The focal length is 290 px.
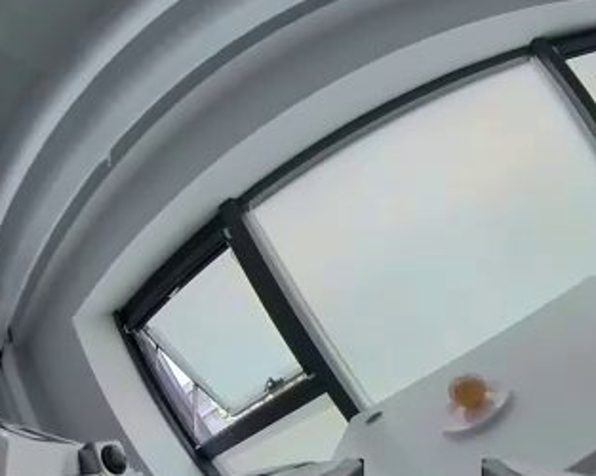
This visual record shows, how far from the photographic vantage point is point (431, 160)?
116.4cm

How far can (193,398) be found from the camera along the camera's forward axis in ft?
5.037

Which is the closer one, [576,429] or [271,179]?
[576,429]

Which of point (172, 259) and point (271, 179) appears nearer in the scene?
point (271, 179)

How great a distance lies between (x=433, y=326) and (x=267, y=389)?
0.978 m

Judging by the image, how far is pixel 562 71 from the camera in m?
0.937

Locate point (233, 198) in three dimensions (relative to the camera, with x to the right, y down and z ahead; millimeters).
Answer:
(-283, -171, 1364)

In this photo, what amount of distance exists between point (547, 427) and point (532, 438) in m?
0.026

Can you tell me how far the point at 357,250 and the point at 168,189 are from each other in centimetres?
77.0

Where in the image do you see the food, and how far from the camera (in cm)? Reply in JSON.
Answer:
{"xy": [465, 391], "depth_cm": 37.5}

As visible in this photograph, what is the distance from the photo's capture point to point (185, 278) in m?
1.436

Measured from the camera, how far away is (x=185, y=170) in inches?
45.53

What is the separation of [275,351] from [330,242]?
642 millimetres

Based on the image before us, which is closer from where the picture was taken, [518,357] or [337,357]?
[518,357]

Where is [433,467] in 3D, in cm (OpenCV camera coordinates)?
(17.3, 33.5, 30.2)

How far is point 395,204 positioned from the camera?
1.186 m

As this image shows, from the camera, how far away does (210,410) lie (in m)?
1.571

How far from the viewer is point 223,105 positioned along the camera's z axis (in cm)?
115.0
